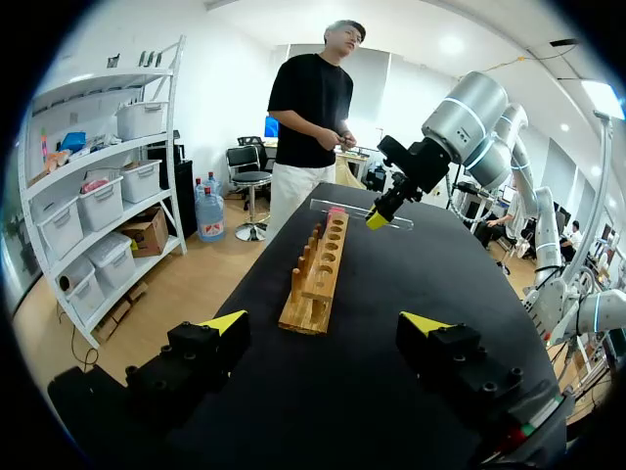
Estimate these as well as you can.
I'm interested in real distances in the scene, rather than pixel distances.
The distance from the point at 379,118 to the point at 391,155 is 2729 millimeters.
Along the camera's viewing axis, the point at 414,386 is 199 millimeters out.
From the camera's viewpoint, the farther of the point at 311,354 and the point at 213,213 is the point at 213,213.
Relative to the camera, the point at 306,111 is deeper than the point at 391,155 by 495 millimeters.
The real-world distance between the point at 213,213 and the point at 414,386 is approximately 1803 millimeters.
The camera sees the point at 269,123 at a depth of 2663 millimeters.
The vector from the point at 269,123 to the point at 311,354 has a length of 3163 millimeters.
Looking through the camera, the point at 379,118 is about 2443 millimeters away.
